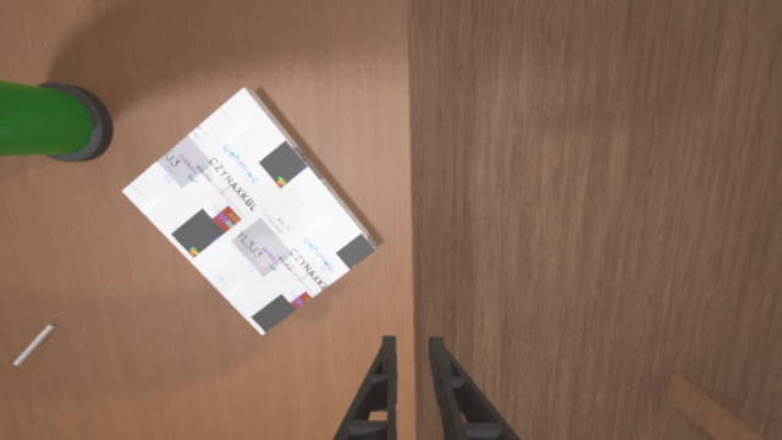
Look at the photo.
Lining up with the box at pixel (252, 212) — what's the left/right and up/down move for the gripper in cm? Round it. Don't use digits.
seventeen centimetres to the left, then zero centimetres up

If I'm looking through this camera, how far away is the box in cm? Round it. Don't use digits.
forty centimetres

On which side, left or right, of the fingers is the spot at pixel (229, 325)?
left

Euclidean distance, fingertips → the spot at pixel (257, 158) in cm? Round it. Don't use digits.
thirty-three centimetres

